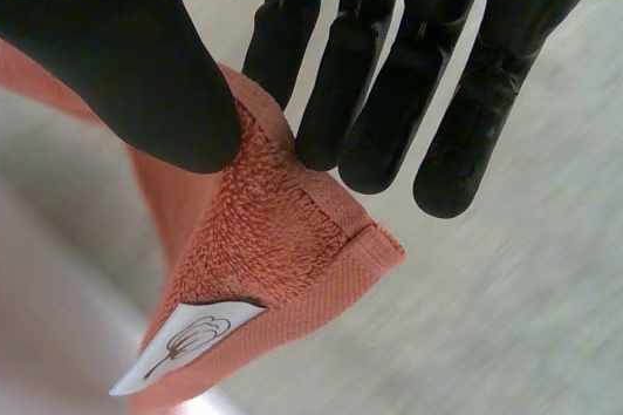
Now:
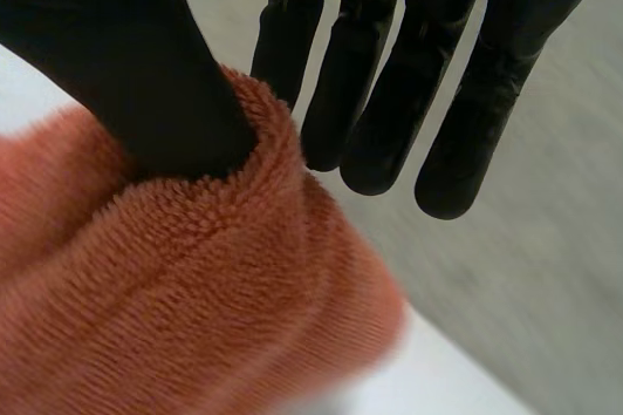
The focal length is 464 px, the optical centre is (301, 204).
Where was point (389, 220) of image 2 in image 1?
[155, 294]
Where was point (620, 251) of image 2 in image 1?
[350, 332]
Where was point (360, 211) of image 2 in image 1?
[128, 283]
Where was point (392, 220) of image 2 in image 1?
[158, 294]
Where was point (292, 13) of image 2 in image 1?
moved
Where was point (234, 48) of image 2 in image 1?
[21, 104]
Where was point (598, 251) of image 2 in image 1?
[333, 332]
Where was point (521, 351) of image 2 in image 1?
out of view
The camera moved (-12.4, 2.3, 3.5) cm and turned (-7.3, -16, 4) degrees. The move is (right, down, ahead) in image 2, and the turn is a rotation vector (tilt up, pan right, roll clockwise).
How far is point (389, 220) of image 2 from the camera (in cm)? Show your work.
In image 1: (155, 294)
Lens distortion: small
Corrected for the turn = (155, 294) rotated by (7.3, 16, -4) degrees = (295, 236)
Shift in x = 295 - 389 = -94 px
Pixels from centre = 295 - 301 = -6 px
Depth = (focal length × move right - pixels from centre × move ahead) / shift = (464 × (-12.4) - (-6) × 3.5) / (-94) = (-5753.6 - (-21)) / (-94) = -5732.6 / (-94) = 61.0 cm
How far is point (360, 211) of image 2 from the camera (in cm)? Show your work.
In image 1: (128, 283)
Lens distortion: small
Corrected for the turn = (128, 283) rotated by (7.3, 16, -4) degrees = (270, 227)
Shift in x = 270 - 360 = -90 px
Pixels from centre = 270 - 301 = -31 px
Depth = (focal length × move right - pixels from centre × move ahead) / shift = (464 × (-12.4) - (-31) × 3.5) / (-90) = (-5753.6 - (-108.5)) / (-90) = -5645.1 / (-90) = 62.7 cm
